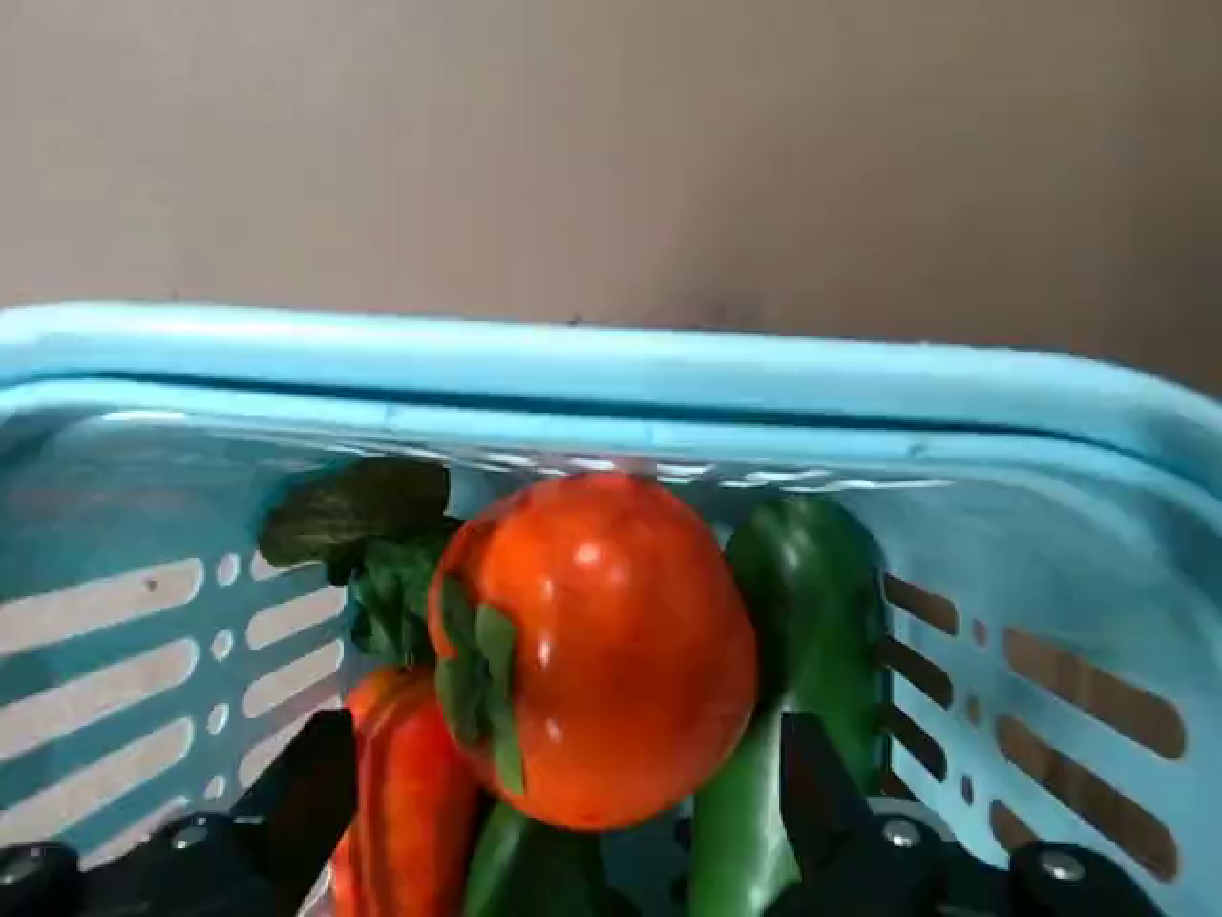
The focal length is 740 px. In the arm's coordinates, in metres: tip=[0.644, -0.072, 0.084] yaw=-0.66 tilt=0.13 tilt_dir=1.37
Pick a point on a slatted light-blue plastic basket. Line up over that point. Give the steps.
Slatted light-blue plastic basket: at (726, 354)
Going straight down, the gripper lands at: (573, 720)
Gap right in the image ≈ 0.026 m
Gap up in the image ≈ 0.066 m
Image right, in the arm's axes = (cos(yaw), sin(yaw)) = (cos(-0.66), sin(-0.66)) = (0.790, -0.613)
Image up, in the arm's axes = (-sin(yaw), cos(yaw)) = (0.613, 0.790)
Move = gap right × image right + gap up × image up = 0.026 × (0.790, -0.613) + 0.066 × (0.613, 0.790) = (0.061, 0.036) m
New position = tip + move = (0.644, -0.072) + (0.061, 0.036) = (0.705, -0.036) m
Distance to move = √(0.061² + 0.036²) = 0.071 m
Lined up before the move (within 0.02 m)? 0.071 ≥ 0.02, so no
